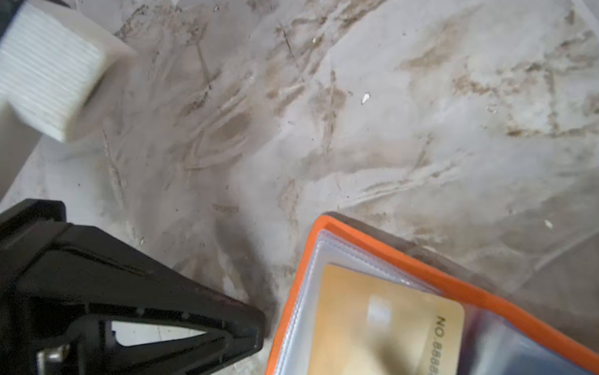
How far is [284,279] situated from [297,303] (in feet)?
0.053

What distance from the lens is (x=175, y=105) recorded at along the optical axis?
0.212 metres

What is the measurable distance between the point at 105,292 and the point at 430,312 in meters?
0.104

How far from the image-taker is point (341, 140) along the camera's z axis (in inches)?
5.62

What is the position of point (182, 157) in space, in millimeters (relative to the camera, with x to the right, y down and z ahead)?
(-60, -14, 206)

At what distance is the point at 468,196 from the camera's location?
0.361ft

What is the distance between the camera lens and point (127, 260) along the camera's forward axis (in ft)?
0.479

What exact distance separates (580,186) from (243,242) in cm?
13.6

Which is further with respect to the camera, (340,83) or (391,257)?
(340,83)

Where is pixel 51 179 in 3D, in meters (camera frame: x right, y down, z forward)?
(-0.178, -0.004, 0.300)

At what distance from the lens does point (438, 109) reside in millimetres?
119

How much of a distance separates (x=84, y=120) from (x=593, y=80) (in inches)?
5.98

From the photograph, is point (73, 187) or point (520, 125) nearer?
point (520, 125)

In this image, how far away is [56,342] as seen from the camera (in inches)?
4.86

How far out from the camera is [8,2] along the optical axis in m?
0.103

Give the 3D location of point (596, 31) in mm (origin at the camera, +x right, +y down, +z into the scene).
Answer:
(85, -42, 91)

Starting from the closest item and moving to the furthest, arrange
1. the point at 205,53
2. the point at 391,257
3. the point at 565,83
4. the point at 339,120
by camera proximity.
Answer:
the point at 565,83, the point at 391,257, the point at 339,120, the point at 205,53

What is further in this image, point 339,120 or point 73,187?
point 73,187

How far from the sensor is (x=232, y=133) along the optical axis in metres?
0.183

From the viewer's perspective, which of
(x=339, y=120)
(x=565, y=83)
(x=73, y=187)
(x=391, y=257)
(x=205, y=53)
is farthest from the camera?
(x=73, y=187)

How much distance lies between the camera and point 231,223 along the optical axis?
178 mm

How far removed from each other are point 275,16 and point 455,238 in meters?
0.123

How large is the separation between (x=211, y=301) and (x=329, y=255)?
0.159 ft
